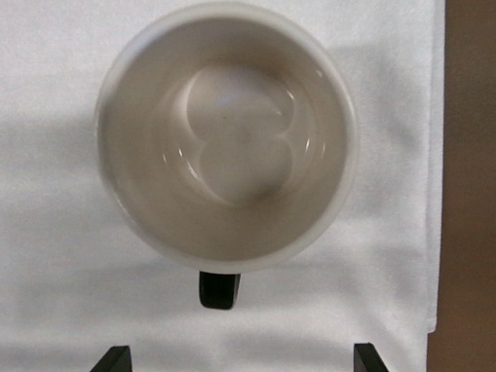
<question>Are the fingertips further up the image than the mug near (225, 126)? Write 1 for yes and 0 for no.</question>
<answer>0</answer>
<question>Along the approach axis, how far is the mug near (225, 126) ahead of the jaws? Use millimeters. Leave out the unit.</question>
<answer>61</answer>
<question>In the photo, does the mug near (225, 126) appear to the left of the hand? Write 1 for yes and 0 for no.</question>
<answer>1</answer>
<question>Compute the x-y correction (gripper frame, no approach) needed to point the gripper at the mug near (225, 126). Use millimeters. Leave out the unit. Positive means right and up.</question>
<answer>-13, 102</answer>
